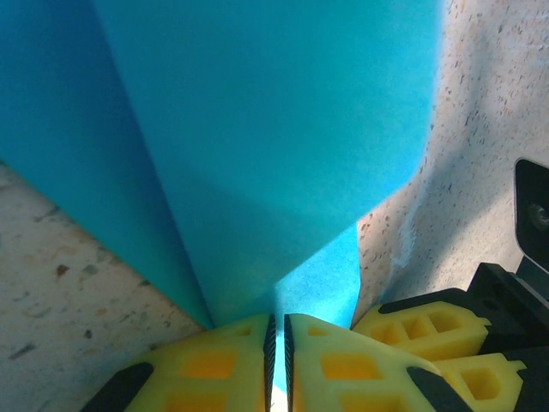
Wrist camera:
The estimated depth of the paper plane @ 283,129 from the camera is 72 millimetres.
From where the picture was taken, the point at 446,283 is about 223 millimetres away.
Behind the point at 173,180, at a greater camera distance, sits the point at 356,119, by 29 millimetres.
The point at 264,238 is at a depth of 80 millimetres.
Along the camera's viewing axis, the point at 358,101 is 86 millimetres out.
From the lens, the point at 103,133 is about 49 millimetres away.
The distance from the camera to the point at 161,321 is 69 millimetres.
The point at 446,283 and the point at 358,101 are 183 millimetres apart.
